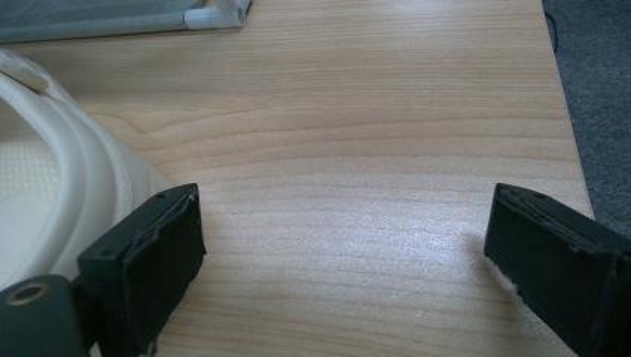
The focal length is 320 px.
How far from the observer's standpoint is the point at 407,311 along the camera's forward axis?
0.106m

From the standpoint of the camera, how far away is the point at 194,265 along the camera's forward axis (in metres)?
0.089

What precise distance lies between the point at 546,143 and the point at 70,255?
161 millimetres

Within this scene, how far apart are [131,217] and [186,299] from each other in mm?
61

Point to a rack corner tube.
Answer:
(219, 14)

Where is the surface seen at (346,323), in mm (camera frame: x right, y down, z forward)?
(10, 49, 108)

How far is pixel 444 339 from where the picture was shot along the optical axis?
0.100m

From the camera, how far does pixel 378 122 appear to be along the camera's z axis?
142 mm

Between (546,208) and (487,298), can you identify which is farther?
(487,298)

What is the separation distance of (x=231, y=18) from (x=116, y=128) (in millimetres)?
90

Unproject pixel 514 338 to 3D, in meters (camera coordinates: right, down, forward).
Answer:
(0.060, 0.048, 0.097)

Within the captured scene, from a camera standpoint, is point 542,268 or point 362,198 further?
point 362,198

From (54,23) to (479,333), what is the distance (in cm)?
31.6

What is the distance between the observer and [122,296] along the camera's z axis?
0.198 feet

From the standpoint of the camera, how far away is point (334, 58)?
16.6 cm

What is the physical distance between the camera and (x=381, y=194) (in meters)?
0.126

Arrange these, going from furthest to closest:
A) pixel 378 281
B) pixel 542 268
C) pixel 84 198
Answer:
pixel 378 281
pixel 84 198
pixel 542 268

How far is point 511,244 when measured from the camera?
0.251ft
